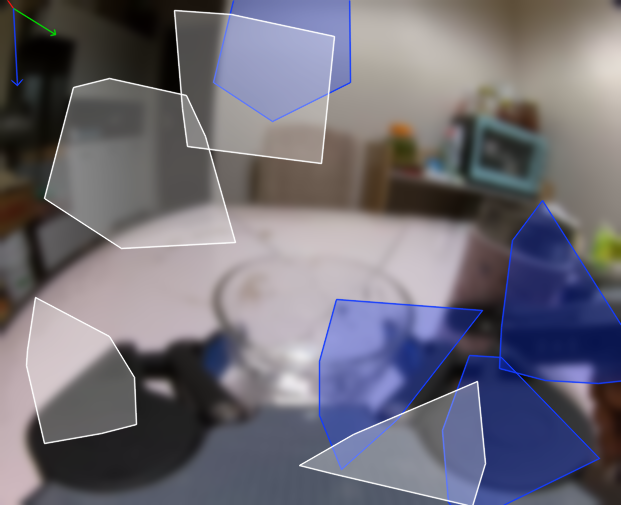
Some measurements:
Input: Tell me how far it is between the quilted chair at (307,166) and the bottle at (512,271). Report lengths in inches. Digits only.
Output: 44.3
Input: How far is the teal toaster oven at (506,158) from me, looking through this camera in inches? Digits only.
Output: 42.4
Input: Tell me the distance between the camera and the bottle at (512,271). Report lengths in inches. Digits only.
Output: 5.5
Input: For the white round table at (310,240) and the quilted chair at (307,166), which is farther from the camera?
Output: quilted chair
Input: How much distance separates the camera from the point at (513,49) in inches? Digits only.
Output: 41.3
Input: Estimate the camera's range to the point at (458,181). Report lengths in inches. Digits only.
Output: 41.3
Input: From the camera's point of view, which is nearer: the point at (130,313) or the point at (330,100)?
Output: point at (130,313)
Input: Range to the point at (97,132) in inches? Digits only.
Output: 72.7
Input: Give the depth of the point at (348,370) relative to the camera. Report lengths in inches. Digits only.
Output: 3.4
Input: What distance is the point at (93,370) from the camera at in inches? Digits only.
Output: 2.7
